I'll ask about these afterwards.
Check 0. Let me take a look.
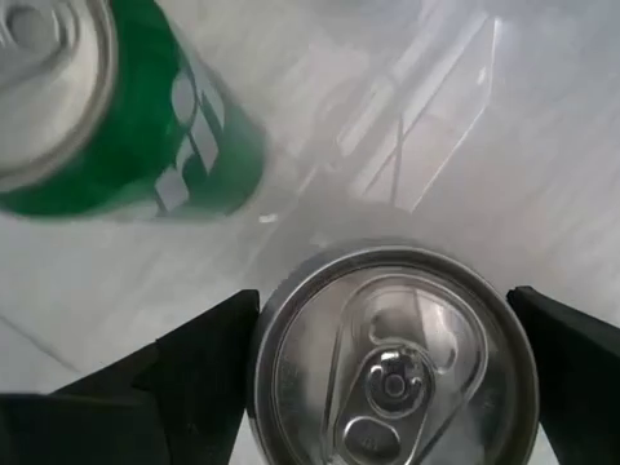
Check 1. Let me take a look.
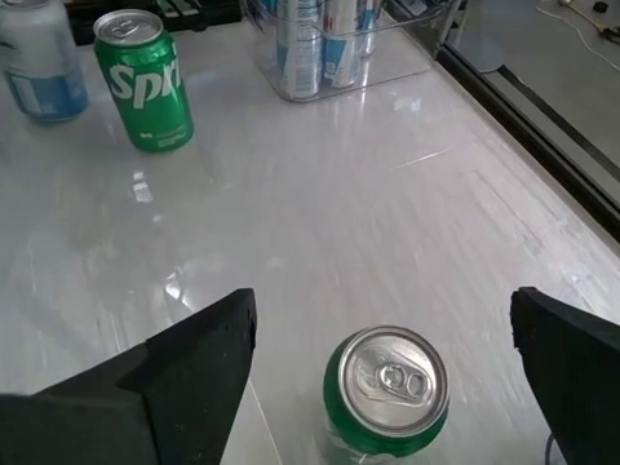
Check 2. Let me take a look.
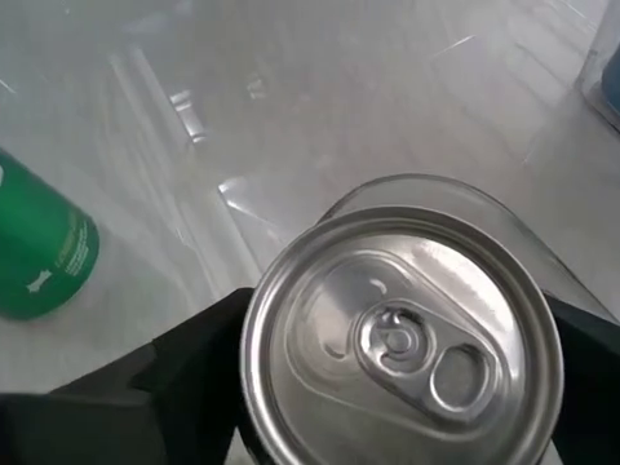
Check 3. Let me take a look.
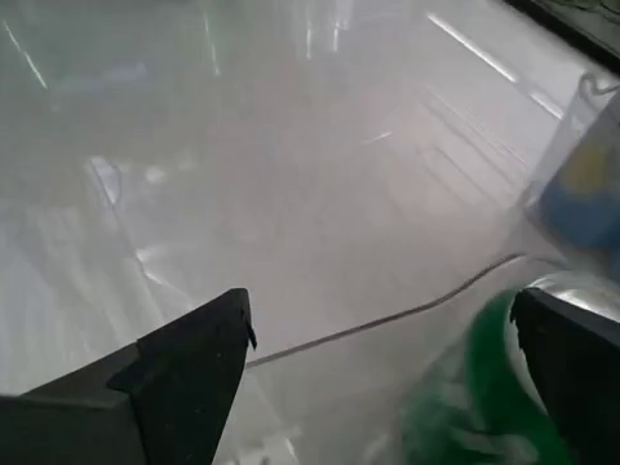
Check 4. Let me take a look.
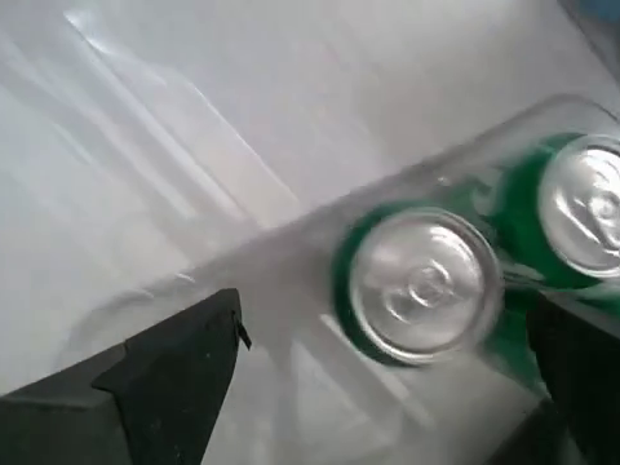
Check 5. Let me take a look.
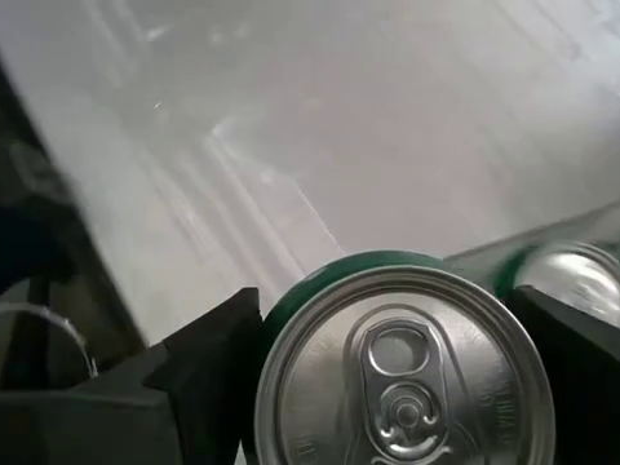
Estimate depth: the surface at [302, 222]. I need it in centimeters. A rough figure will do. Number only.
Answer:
34
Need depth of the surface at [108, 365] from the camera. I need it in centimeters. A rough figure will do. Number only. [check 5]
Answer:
32
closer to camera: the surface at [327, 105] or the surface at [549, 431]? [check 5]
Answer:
surface at [549, 431]
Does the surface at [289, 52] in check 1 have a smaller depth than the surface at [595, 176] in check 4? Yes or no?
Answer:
no
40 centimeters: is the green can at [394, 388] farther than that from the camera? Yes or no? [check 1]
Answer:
no
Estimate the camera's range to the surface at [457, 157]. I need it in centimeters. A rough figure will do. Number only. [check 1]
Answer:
47
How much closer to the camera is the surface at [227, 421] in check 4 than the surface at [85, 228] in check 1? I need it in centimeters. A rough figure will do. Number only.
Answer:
13
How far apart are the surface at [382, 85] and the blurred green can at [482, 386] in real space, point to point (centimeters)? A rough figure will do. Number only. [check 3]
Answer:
34
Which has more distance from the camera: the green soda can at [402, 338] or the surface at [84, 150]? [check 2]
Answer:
surface at [84, 150]
